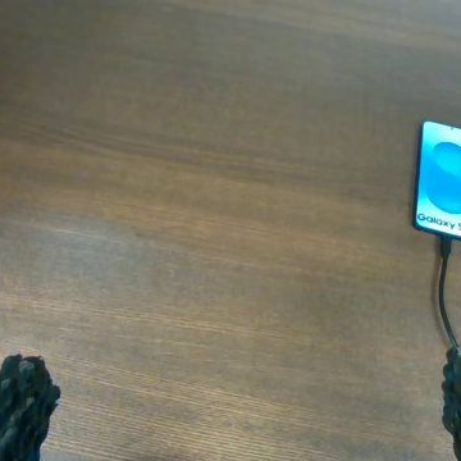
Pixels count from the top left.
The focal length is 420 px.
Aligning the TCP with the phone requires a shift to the right.
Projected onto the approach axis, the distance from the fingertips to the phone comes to 0.348m.
